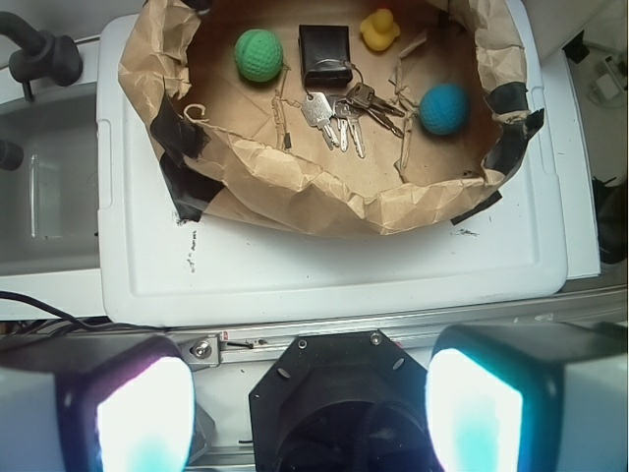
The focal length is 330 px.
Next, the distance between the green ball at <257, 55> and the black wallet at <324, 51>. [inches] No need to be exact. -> About 2 in, straight-line.
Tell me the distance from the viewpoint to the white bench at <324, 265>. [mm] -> The depth is 280 mm.
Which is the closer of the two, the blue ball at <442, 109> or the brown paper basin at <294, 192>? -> the brown paper basin
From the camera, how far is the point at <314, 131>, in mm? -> 287 mm.
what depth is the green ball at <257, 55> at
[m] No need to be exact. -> I'd estimate 0.26 m.
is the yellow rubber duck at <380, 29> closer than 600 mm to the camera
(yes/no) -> yes
